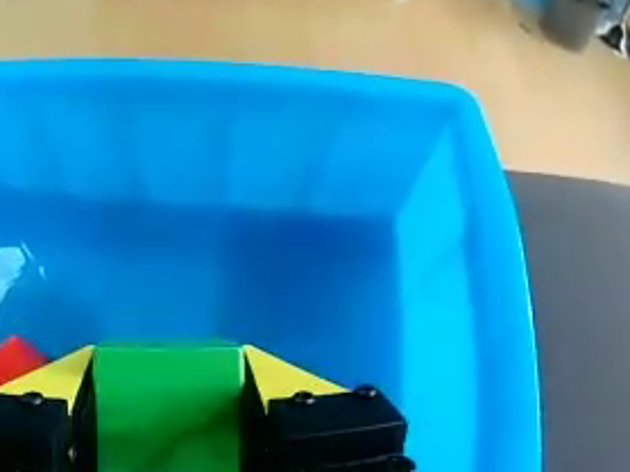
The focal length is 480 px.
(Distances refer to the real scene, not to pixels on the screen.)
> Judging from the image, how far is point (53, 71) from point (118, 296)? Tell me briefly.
The Euclidean distance from point (53, 71) to point (118, 296) measures 8.7 cm.
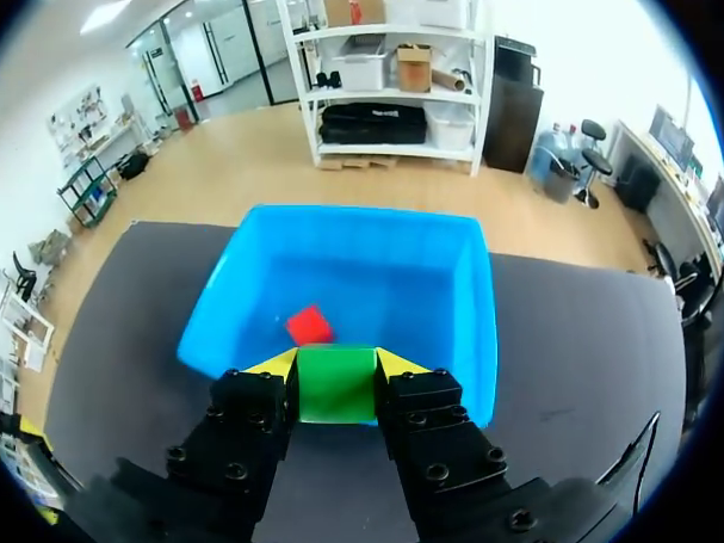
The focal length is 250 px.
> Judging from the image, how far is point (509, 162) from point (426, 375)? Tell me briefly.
The Euclidean distance from point (509, 162) to point (426, 375) measures 193.7 cm.
